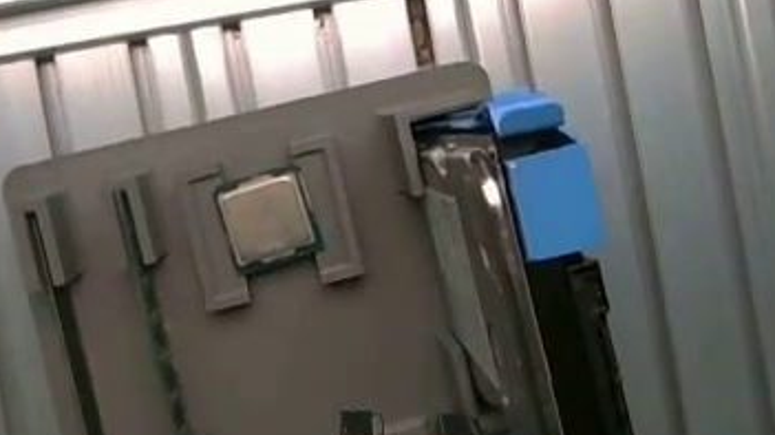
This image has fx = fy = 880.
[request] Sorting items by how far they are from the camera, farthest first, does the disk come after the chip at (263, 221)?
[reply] yes
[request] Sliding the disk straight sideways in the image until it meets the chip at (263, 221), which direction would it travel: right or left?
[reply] left
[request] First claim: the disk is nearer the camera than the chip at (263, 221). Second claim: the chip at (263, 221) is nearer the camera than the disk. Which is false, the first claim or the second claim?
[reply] the second claim
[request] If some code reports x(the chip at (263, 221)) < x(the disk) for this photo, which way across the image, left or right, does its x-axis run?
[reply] right
